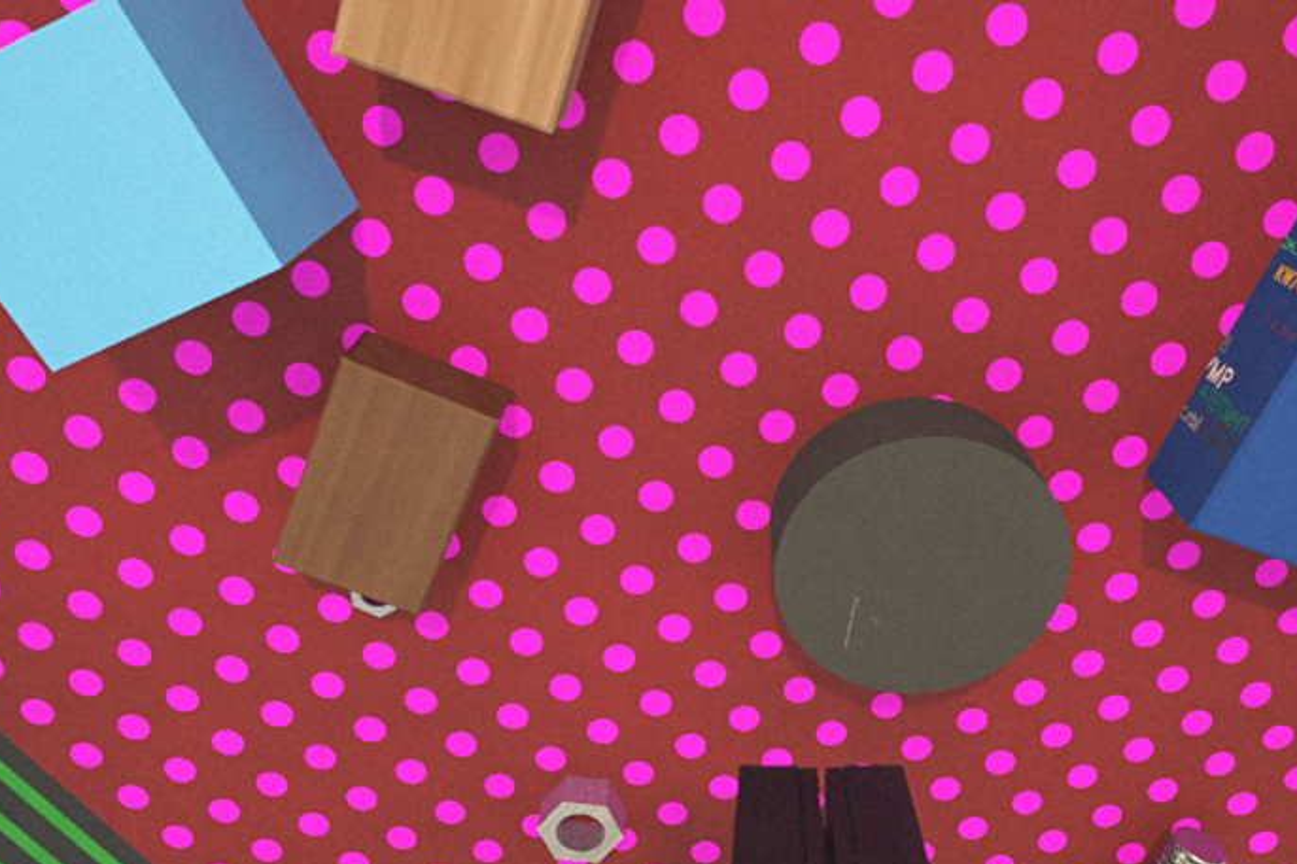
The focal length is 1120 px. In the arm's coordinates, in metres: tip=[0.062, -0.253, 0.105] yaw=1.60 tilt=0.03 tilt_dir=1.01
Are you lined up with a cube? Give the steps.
Cube: at (129, 169)
Spot straight below the gripper: (786, 562)
Gap right in the image ≈ -0.091 m
Gap up in the image ≈ 0.075 m
Image right, in the arm's axes = (cos(yaw), sin(yaw)) = (cos(1.60), sin(1.60)) = (-0.029, 1.000)
Image up, in the arm's axes = (-sin(yaw), cos(yaw)) = (-1.000, -0.029)
Move = gap right × image right + gap up × image up = -0.091 × (-0.029, 1.000) + 0.075 × (-1.000, -0.029) = (-0.072, -0.093) m
Target = tip + move = (0.062, -0.253) + (-0.072, -0.093) = (-0.010, -0.346) m
Distance to move = √((-0.072)² + (-0.093)²) = 0.118 m
Lined up (within 0.02 m)? 0.118 ≥ 0.02, so no
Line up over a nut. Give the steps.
Nut: at (581, 834)
Spot straight below the gripper: (786, 562)
Gap right in the image ≈ -0.043 m
Gap up in the image ≈ -0.077 m
Image right, in the arm's axes = (cos(yaw), sin(yaw)) = (cos(1.60), sin(1.60)) = (-0.029, 1.000)
Image up, in the arm's axes = (-sin(yaw), cos(yaw)) = (-1.000, -0.029)
Move = gap right × image right + gap up × image up = -0.043 × (-0.029, 1.000) + (-0.077) × (-1.000, -0.029) = (0.078, -0.041) m
Target = tip + move = (0.062, -0.253) + (0.078, -0.041) = (0.140, -0.294) m
Distance to move = √(0.078² + (-0.041)²) = 0.088 m
Already lined up (within 0.02 m)? 0.088 ≥ 0.02, so no
